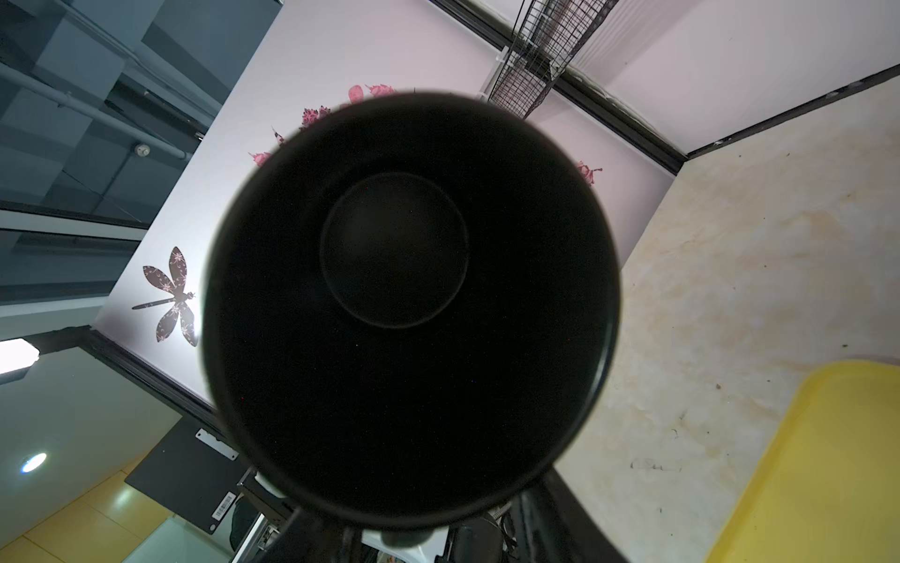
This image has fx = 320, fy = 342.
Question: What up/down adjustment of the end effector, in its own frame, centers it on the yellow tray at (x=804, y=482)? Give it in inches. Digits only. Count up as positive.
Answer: -6.9

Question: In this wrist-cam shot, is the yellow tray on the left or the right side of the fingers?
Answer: right

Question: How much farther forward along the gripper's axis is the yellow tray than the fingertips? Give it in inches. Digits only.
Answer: 3.6

